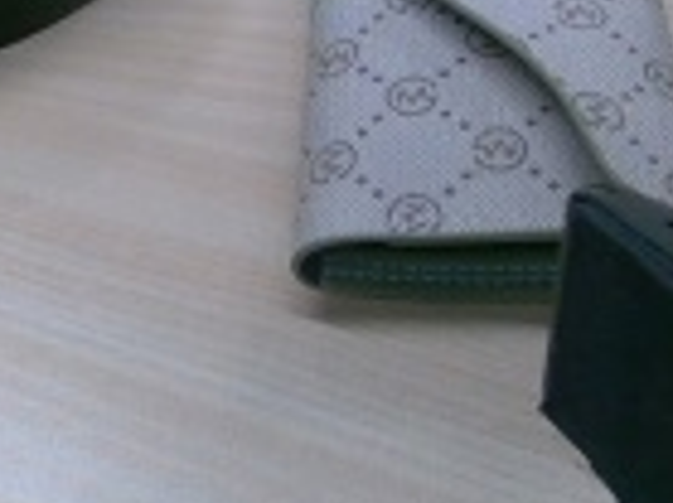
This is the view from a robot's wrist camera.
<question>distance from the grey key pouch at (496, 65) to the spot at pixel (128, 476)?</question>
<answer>Estimated: 9.4 cm.</answer>
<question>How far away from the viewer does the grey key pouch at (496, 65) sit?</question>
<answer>18.9 cm or so.</answer>
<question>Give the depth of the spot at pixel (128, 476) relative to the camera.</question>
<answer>I'd say 17.1 cm.</answer>
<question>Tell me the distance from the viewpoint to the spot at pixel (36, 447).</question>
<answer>The depth is 17.5 cm.</answer>
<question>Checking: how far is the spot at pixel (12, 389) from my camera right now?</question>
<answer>It's roughly 18.1 cm from the lens.</answer>
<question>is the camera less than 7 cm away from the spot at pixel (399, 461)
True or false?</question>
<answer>false</answer>
